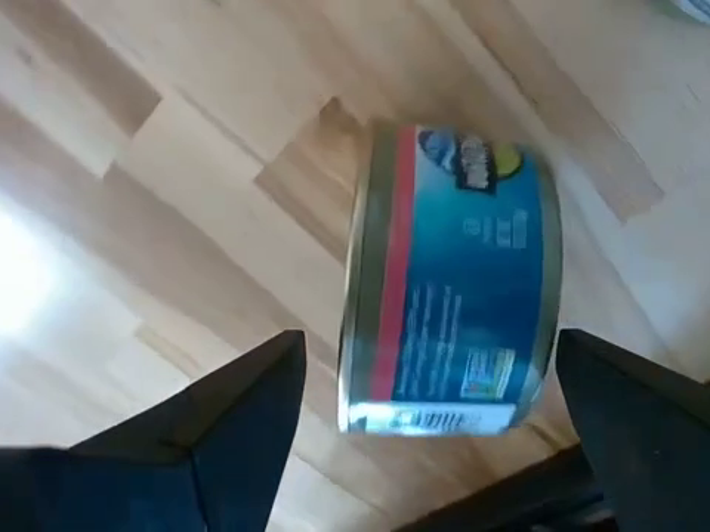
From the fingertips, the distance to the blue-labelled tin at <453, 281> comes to two centimetres.
